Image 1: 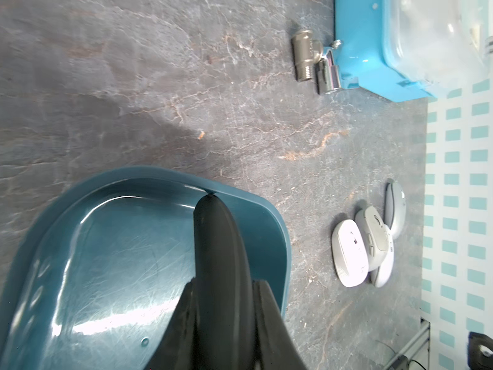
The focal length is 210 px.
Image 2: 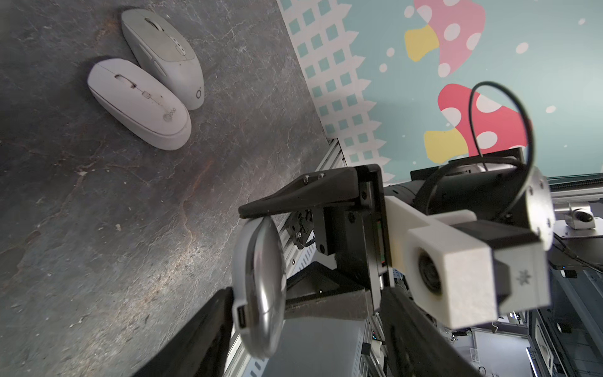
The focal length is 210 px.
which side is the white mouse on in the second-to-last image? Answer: Right.
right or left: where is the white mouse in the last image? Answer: Left.
